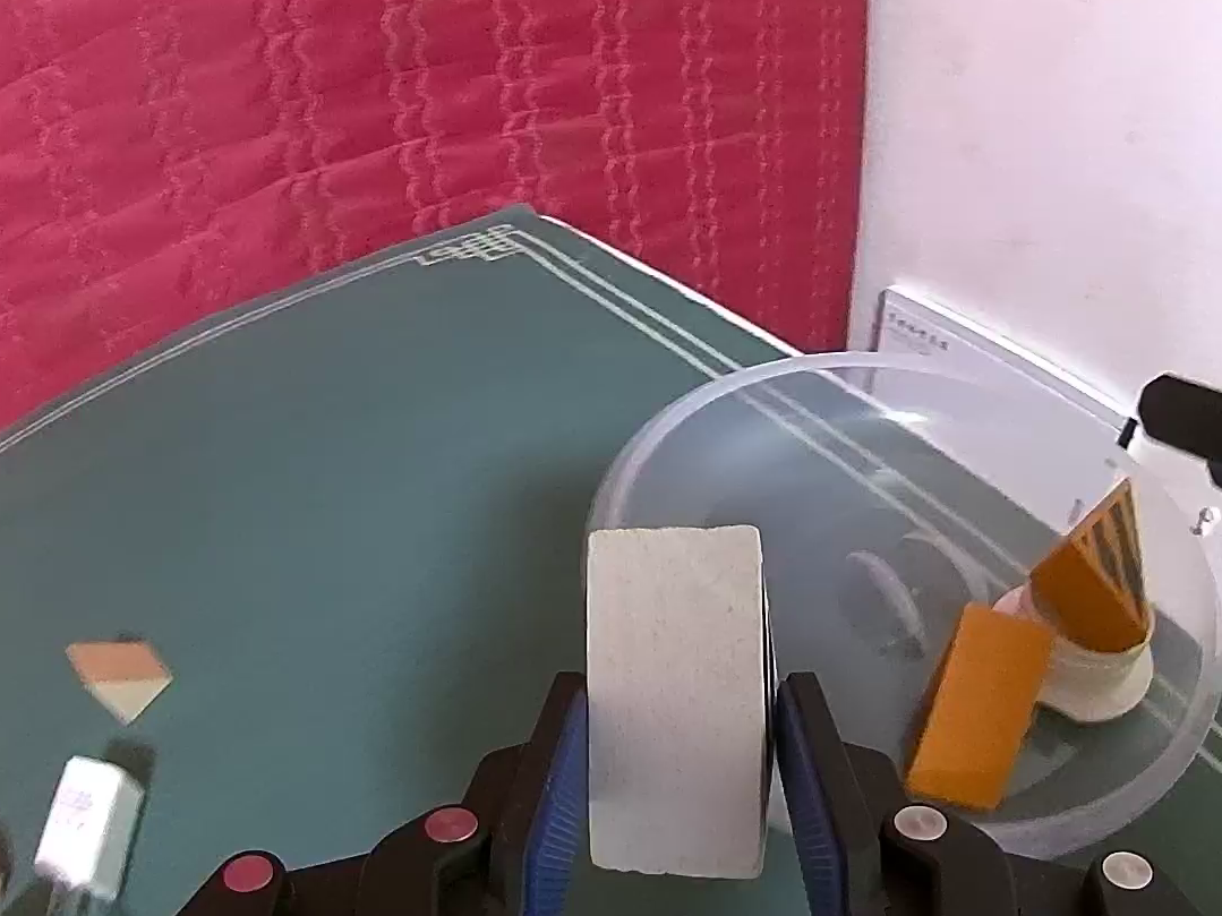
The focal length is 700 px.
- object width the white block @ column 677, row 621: 1.2 inches
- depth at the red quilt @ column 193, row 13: 12.5 inches
